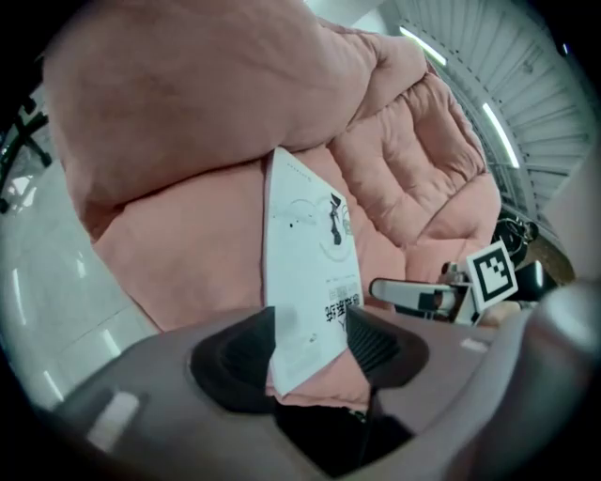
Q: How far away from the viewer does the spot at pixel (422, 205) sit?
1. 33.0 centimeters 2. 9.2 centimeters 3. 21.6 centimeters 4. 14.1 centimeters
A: 1
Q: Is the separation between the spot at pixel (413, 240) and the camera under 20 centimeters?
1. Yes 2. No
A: 2
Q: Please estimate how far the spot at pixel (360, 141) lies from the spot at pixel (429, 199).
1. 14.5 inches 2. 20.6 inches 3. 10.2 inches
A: 3
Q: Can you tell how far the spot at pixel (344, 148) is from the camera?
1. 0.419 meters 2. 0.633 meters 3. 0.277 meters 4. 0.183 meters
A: 3
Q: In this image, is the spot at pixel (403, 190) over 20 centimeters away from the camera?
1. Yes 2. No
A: 1
